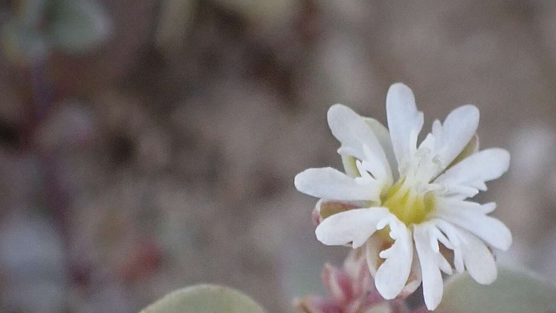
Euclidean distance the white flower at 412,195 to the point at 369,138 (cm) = 0.3
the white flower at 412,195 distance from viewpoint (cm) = 6.4
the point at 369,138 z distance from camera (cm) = 6.4
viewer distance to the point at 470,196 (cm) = 6.5
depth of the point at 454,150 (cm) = 6.5
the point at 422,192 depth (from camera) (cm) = 6.4
